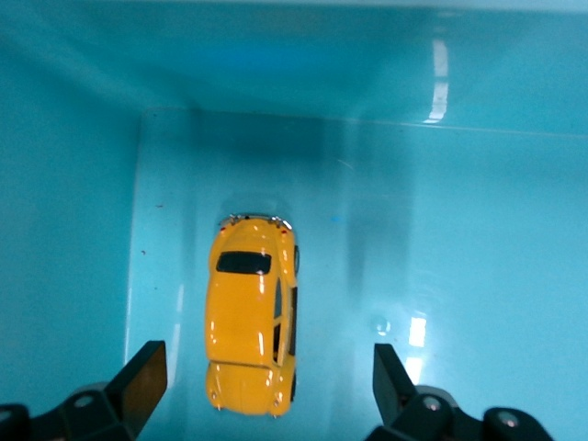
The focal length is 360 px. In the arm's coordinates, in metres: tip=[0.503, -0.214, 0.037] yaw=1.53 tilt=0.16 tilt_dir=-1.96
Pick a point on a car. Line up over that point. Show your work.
Car: at (252, 317)
Where the gripper would land: (273, 350)
Gap right in the picture ≈ -0.010 m
Gap up in the picture ≈ 0.016 m
Picture right, in the arm's axes = (cos(yaw), sin(yaw)) = (cos(1.53), sin(1.53)) = (0.041, 0.999)
Picture up, in the arm's axes = (-sin(yaw), cos(yaw)) = (-0.999, 0.041)
Move = gap right * picture right + gap up * picture up = -0.010 * (0.041, 0.999) + 0.016 * (-0.999, 0.041) = (-0.016, -0.009) m
New position = tip + move = (0.503, -0.214) + (-0.016, -0.009) = (0.487, -0.223) m
Length of the move = sqrt((-0.016)^2 + (-0.009)^2) = 0.018 m
Lined up before the move (within 0.02 m)? 0.018 < 0.02, so yes
